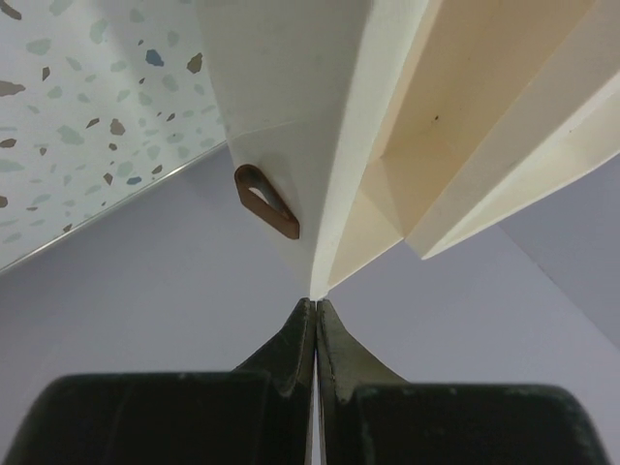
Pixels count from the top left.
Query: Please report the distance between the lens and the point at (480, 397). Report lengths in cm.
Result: 3.1
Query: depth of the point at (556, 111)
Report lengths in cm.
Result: 13.2
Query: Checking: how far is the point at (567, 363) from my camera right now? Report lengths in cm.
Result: 45.9
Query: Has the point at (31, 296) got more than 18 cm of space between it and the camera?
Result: Yes.
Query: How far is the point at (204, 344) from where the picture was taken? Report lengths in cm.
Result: 43.5
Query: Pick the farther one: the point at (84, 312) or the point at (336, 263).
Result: point at (84, 312)
